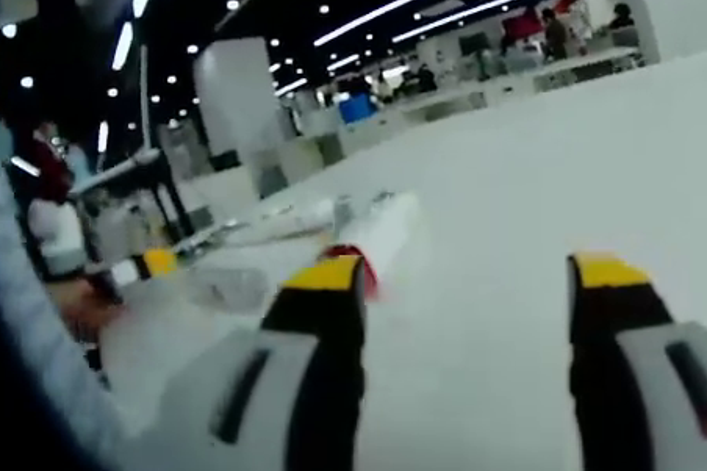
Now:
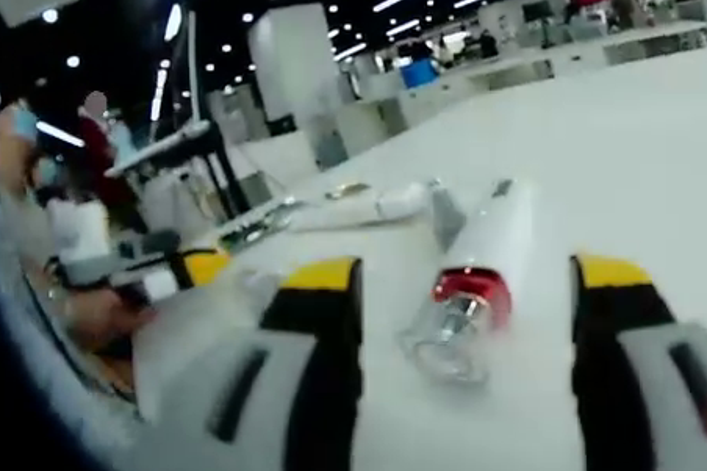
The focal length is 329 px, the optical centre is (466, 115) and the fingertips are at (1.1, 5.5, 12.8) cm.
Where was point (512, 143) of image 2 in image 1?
[455, 164]
